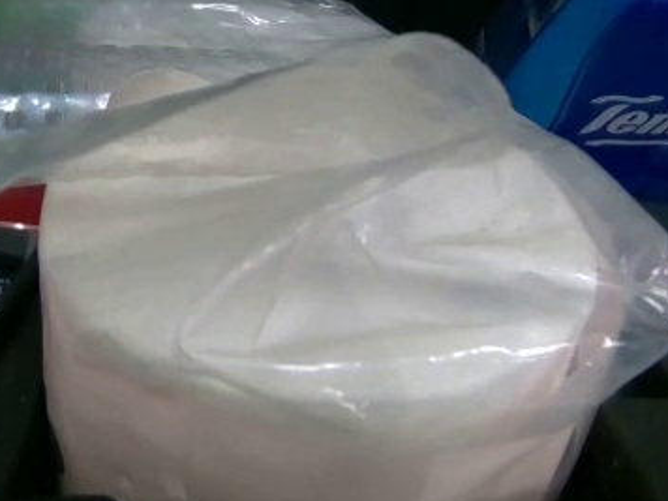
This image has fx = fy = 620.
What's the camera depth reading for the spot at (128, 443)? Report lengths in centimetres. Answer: 7.6 cm
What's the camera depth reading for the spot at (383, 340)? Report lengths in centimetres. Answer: 7.6 cm
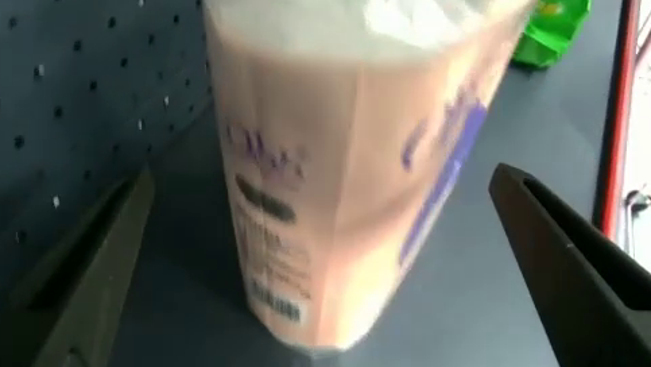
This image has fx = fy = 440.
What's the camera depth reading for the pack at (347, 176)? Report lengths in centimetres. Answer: 12.0 cm
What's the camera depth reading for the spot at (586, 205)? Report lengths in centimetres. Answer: 31.3 cm
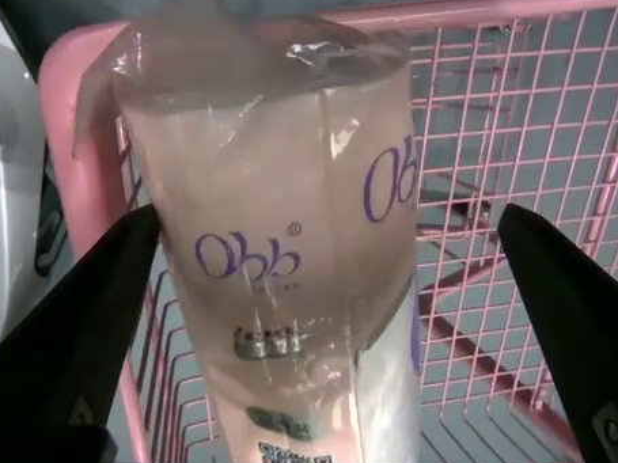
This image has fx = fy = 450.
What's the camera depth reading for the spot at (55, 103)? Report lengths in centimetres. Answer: 12.7 cm
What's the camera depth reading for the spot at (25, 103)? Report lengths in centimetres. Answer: 58.5 cm
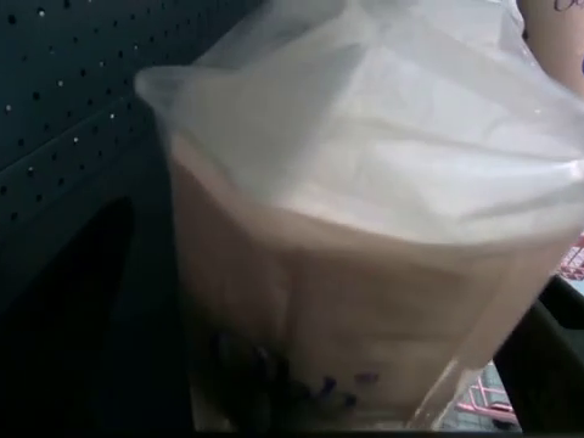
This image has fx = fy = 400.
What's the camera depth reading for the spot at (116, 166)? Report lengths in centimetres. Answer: 38.9 cm
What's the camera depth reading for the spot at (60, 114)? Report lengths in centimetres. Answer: 31.2 cm
